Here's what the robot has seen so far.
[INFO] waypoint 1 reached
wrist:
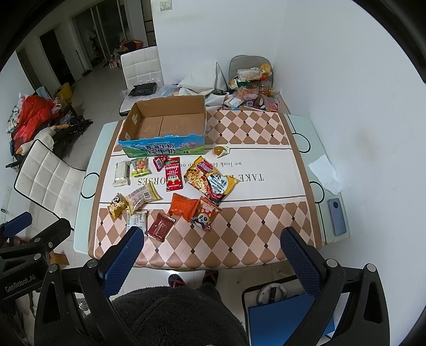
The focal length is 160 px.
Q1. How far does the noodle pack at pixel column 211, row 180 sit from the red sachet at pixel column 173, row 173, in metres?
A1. 0.155

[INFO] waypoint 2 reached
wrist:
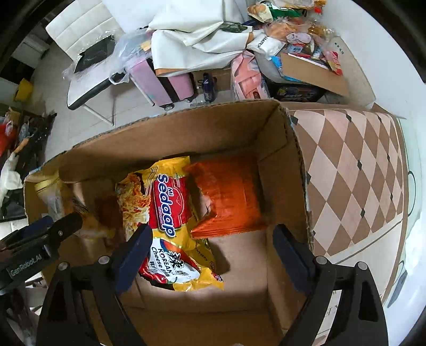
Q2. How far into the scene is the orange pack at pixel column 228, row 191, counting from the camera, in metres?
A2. 0.141

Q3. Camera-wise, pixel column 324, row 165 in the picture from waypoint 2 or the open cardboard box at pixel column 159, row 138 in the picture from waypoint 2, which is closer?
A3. open cardboard box at pixel column 159, row 138 in the picture from waypoint 2

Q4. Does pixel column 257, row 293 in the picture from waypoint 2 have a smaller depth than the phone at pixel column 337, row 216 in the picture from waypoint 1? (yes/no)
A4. Yes.

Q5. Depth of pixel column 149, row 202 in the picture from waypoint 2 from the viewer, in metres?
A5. 0.159

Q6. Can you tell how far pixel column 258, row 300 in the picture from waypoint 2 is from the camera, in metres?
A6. 0.179

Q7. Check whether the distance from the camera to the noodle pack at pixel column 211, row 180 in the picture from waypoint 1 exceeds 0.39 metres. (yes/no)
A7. Yes.

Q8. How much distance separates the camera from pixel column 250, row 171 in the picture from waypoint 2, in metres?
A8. 0.162

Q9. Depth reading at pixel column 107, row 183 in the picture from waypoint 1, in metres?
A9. 0.599

